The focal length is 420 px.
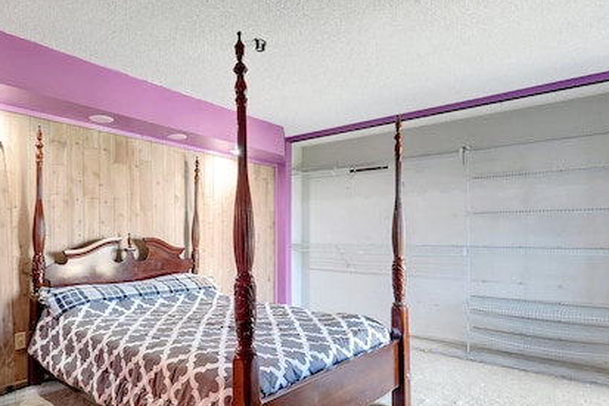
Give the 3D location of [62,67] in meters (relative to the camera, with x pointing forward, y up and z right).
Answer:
(2.73, 0.91, -1.63)

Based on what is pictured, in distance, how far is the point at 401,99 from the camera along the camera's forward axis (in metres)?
3.96

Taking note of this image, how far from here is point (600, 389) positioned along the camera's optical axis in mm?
3334

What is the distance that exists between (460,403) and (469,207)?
2086 millimetres

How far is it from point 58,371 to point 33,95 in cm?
179

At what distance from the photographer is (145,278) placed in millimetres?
3482

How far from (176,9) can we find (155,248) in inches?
82.3

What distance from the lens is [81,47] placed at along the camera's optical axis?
2.66m

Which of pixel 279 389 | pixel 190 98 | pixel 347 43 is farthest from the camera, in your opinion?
pixel 190 98

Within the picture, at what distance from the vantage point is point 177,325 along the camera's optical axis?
2.44 meters

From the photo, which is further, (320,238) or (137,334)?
(320,238)

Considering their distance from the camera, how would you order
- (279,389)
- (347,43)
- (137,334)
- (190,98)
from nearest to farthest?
(279,389) → (137,334) → (347,43) → (190,98)

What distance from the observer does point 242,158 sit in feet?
5.45

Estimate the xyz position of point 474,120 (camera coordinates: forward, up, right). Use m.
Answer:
(4.51, 0.79, 1.64)

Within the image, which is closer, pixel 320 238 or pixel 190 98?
pixel 190 98

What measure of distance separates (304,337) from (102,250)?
196 cm

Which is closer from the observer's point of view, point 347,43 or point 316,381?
point 316,381

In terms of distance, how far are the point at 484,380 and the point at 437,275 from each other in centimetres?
138

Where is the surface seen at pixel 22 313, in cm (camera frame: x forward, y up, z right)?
(282, -82, -209)

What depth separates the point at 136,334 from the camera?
2.21 metres

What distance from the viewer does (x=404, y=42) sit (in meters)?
2.84

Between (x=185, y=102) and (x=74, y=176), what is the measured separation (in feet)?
3.64

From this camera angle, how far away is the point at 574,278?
3947 millimetres
